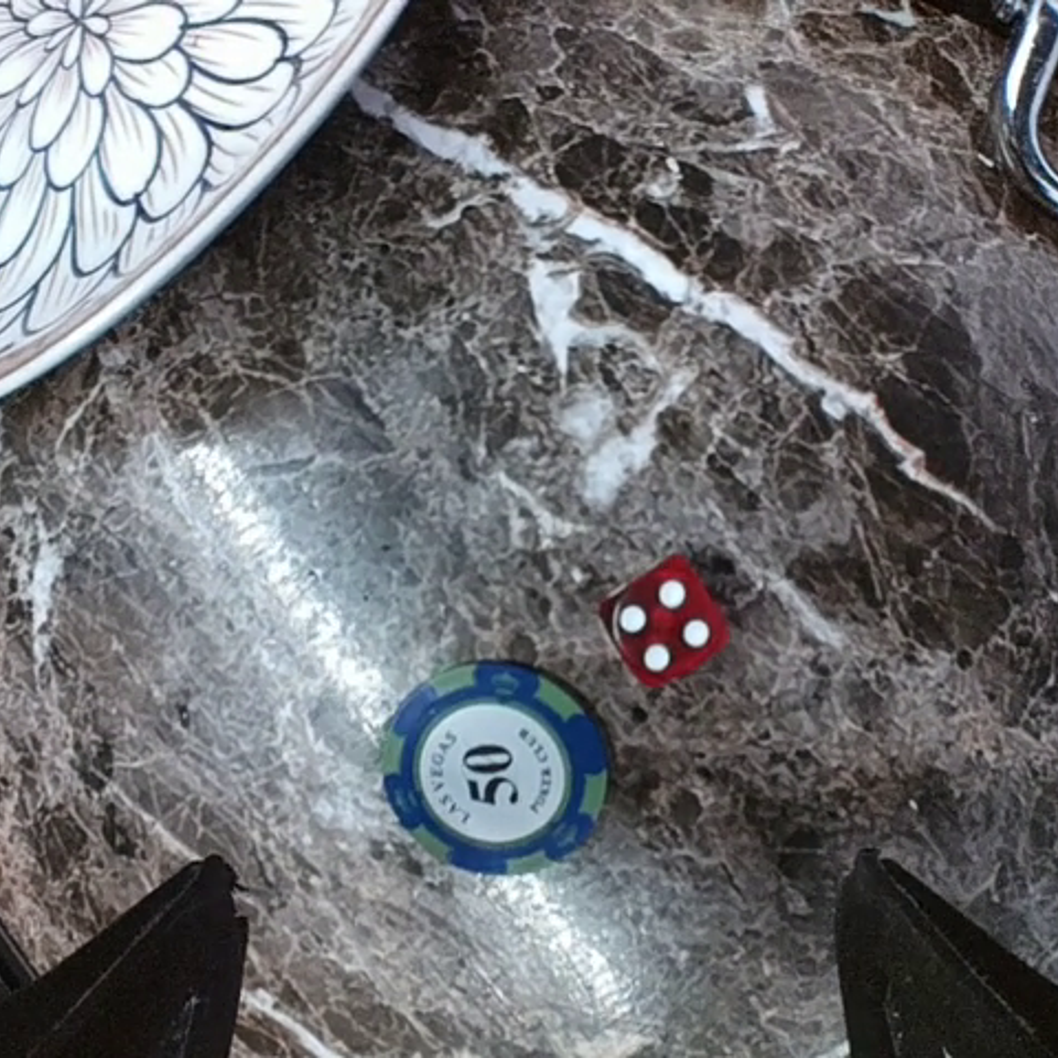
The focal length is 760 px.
Query: The chip: how wide? Reply in plain English.
Result: It's about 3.9cm across.
Query: How much jaw opening does the red die require? Reply in plain English.
Result: 1.6cm
Query: Estimate depth: the red die. Reply in plain English.
Result: The camera is 11.0cm from the red die.
